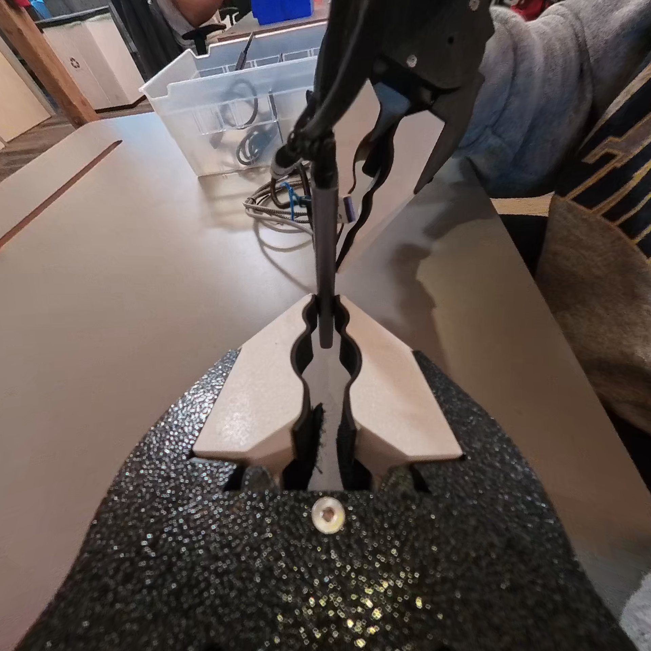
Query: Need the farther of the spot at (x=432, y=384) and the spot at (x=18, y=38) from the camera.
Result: spot at (x=18, y=38)
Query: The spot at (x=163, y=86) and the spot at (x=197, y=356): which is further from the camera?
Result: spot at (x=163, y=86)
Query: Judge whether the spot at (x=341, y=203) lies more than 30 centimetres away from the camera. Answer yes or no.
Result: no
